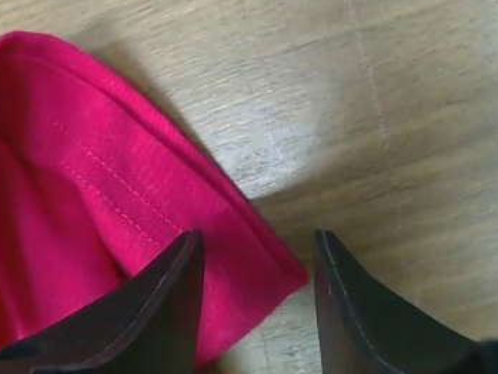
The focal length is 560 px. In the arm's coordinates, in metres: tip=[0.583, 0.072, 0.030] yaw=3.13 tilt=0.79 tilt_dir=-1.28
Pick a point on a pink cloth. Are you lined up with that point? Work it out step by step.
Pink cloth: at (70, 182)
Where the gripper would land, going straight down: (259, 243)
Error right in the image ≈ -0.049 m
Error up in the image ≈ 0.016 m
Image right, in the arm's axes = (cos(yaw), sin(yaw)) = (cos(3.13), sin(3.13)) = (-1.000, 0.012)
Image up, in the arm's axes = (-sin(yaw), cos(yaw)) = (-0.012, -1.000)
Move = error right × image right + error up × image up = -0.049 × (-1.000, 0.012) + 0.016 × (-0.012, -1.000) = (0.049, -0.017) m
Target = tip + move = (0.583, 0.072) + (0.049, -0.017) = (0.632, 0.055) m
Length of the move = √(0.049² + (-0.017)²) = 0.052 m
Lined up (within 0.02 m)? 0.052 ≥ 0.02, so no
